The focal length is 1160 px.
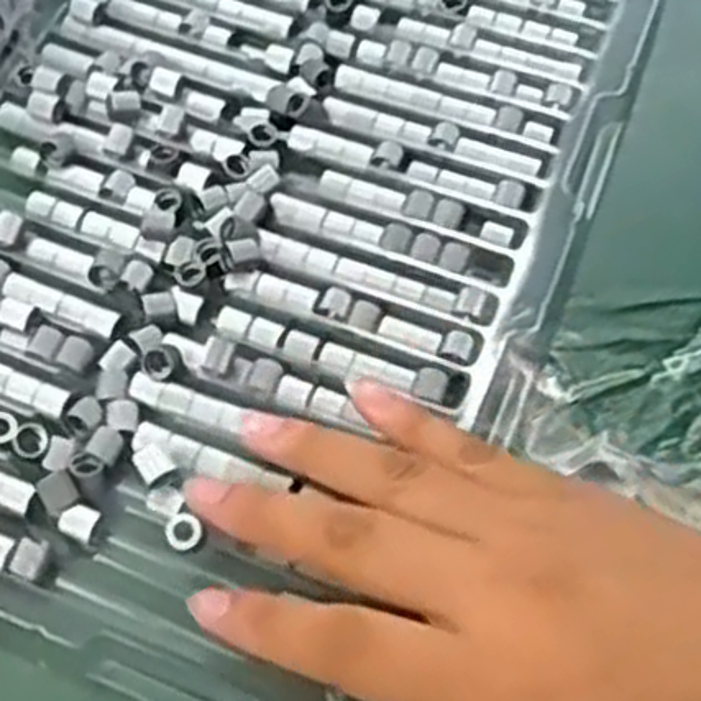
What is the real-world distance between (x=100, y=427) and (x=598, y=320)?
148 millimetres

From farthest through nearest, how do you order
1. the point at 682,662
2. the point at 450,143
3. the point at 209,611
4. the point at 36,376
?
the point at 450,143
the point at 36,376
the point at 209,611
the point at 682,662

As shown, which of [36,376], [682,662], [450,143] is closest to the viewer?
[682,662]

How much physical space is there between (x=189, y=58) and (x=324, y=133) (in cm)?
5.6

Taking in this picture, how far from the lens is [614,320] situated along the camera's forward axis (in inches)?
13.74

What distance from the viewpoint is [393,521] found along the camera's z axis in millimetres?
272

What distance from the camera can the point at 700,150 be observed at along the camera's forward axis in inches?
15.07

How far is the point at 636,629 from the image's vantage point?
24.6 cm

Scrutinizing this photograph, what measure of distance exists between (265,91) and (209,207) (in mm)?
53

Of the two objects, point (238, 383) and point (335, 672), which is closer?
point (335, 672)

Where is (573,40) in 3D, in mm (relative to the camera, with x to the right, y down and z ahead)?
(74, -103, 390)

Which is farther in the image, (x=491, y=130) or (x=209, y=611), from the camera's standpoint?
(x=491, y=130)

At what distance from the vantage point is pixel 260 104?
1.220 ft

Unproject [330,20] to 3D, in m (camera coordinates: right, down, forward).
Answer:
(-0.007, -0.114, 0.395)

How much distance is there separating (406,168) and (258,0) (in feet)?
0.288

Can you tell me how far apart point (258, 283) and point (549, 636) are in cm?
13.6

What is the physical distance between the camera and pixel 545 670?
250mm

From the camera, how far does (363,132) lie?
0.369m

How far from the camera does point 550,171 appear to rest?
360mm

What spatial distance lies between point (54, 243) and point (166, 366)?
0.057 m

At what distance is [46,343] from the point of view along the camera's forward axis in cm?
31.8

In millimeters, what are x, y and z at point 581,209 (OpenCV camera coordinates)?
(70, -43, 360)
